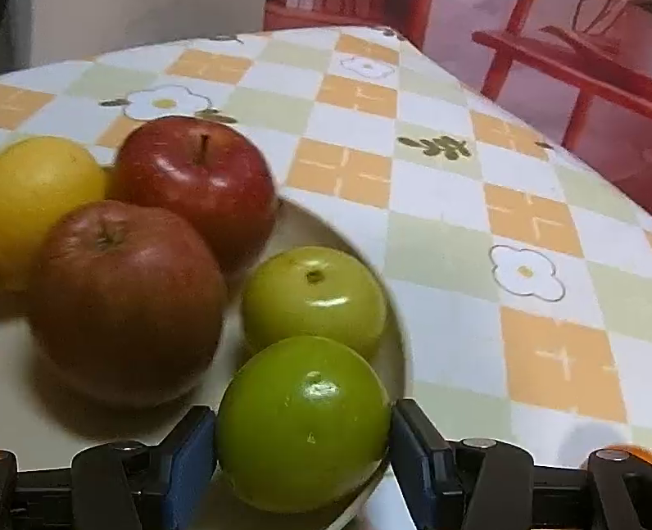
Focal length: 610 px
[INFO] measured depth of point x=535, y=450: 20.8 cm
[INFO] camera-nearest of point x=332, y=201 and point x=355, y=336: point x=355, y=336
[INFO] point x=313, y=42 depth (from camera): 50.0 cm
[INFO] nearer of point x=61, y=147 and point x=145, y=291: point x=145, y=291
